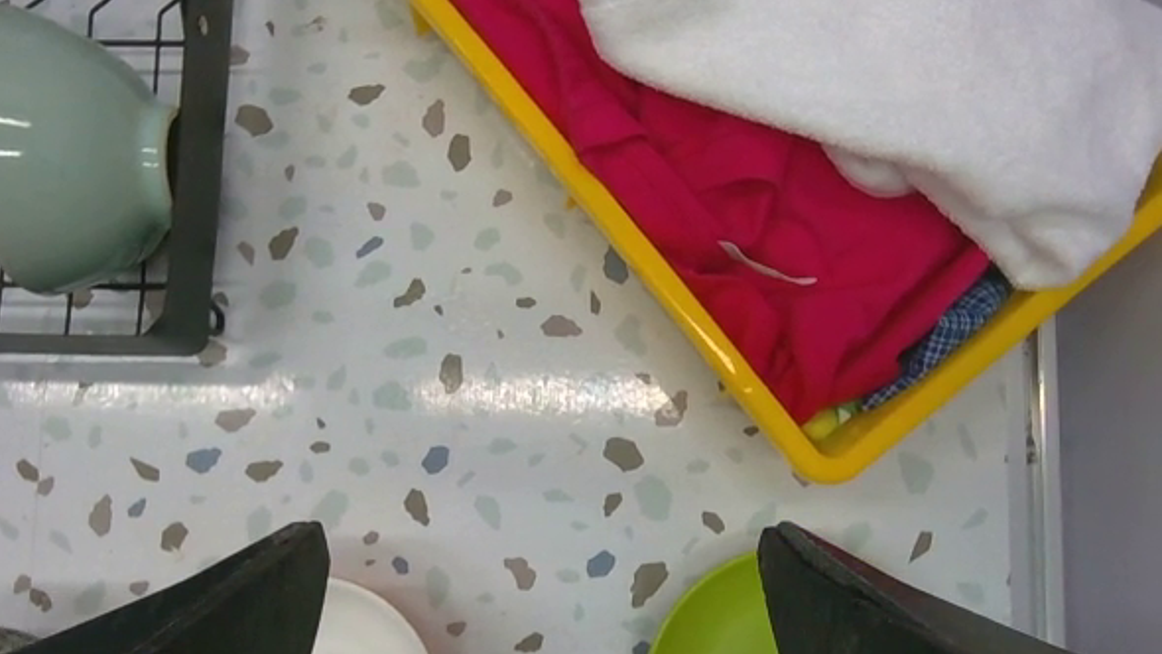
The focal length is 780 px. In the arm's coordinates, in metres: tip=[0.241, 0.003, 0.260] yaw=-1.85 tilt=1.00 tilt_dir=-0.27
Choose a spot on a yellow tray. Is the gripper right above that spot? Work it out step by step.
Yellow tray: pixel (836, 457)
Going straight down, the gripper lands at: (549, 539)
Offset right in the image ≈ 0.126 m
Offset up in the image ≈ 0.035 m
Image right, in the arm's axes = (cos(yaw), sin(yaw)) = (cos(-1.85), sin(-1.85)) = (-0.276, -0.961)
Image up, in the arm's axes = (-sin(yaw), cos(yaw)) = (0.961, -0.276)
Move = offset right × image right + offset up × image up = 0.126 × (-0.276, -0.961) + 0.035 × (0.961, -0.276) = (-0.001, -0.131) m
Target = tip + move = (0.241, 0.003) + (-0.001, -0.131) = (0.240, -0.128) m
Distance to move = √((-0.001)² + (-0.131)²) = 0.131 m
Lined up (within 0.02 m)? 0.131 ≥ 0.02, so no
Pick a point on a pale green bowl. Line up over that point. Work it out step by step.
Pale green bowl: pixel (62, 132)
Going straight down, the gripper lands at: (549, 539)
Offset right in the image ≈ -0.194 m
Offset up in the image ≈ 0.160 m
Image right, in the arm's axes = (cos(yaw), sin(yaw)) = (cos(-1.85), sin(-1.85)) = (-0.276, -0.961)
Image up, in the arm's axes = (-sin(yaw), cos(yaw)) = (0.961, -0.276)
Move = offset right × image right + offset up × image up = -0.194 × (-0.276, -0.961) + 0.160 × (0.961, -0.276) = (0.207, 0.142) m
Target = tip + move = (0.241, 0.003) + (0.207, 0.142) = (0.448, 0.145) m
Distance to move = √(0.207² + 0.142²) = 0.251 m
Lined up before moving (within 0.02 m)? 0.251 ≥ 0.02, so no
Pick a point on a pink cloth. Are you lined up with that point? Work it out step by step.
Pink cloth: pixel (704, 178)
Going straight down, the gripper lands at: (549, 539)
Offset right in the image ≈ 0.069 m
Offset up in the image ≈ 0.161 m
Image right, in the arm's axes = (cos(yaw), sin(yaw)) = (cos(-1.85), sin(-1.85)) = (-0.276, -0.961)
Image up, in the arm's axes = (-sin(yaw), cos(yaw)) = (0.961, -0.276)
Move = offset right × image right + offset up × image up = 0.069 × (-0.276, -0.961) + 0.161 × (0.961, -0.276) = (0.136, -0.111) m
Target = tip + move = (0.241, 0.003) + (0.136, -0.111) = (0.377, -0.108) m
Distance to move = √(0.136² + (-0.111)²) = 0.176 m
Lined up (within 0.02 m)? 0.176 ≥ 0.02, so no
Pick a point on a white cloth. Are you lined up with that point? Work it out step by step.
White cloth: pixel (993, 87)
Going straight down, the gripper lands at: (549, 539)
Offset right in the image ≈ 0.179 m
Offset up in the image ≈ 0.180 m
Image right, in the arm's axes = (cos(yaw), sin(yaw)) = (cos(-1.85), sin(-1.85)) = (-0.276, -0.961)
Image up, in the arm's axes = (-sin(yaw), cos(yaw)) = (0.961, -0.276)
Move = offset right × image right + offset up × image up = 0.179 × (-0.276, -0.961) + 0.180 × (0.961, -0.276) = (0.124, -0.222) m
Target = tip + move = (0.241, 0.003) + (0.124, -0.222) = (0.365, -0.219) m
Distance to move = √(0.124² + (-0.222)²) = 0.254 m
Lined up (within 0.02 m)? 0.254 ≥ 0.02, so no
